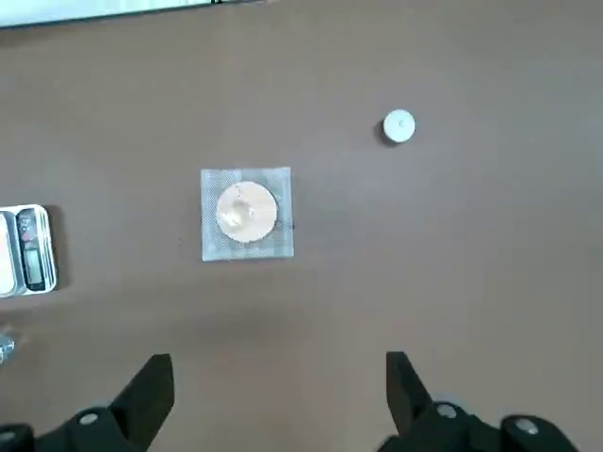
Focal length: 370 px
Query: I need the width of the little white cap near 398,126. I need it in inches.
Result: 2.1
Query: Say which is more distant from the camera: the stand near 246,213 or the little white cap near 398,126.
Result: little white cap
